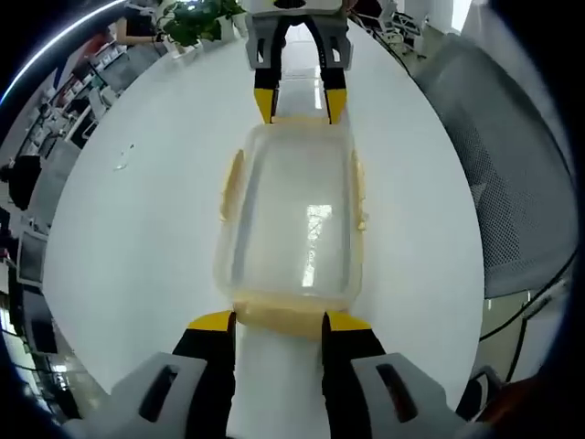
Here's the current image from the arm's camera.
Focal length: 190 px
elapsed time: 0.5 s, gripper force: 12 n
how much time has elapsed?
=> 0.5 s
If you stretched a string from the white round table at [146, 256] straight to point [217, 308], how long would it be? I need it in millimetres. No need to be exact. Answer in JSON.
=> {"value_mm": 125}
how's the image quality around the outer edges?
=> dark and distorted, like a fisheye lens
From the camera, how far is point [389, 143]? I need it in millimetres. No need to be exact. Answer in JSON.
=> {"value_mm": 206}
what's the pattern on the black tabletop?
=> the tabletop is actually plain white
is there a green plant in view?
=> yes, near the top
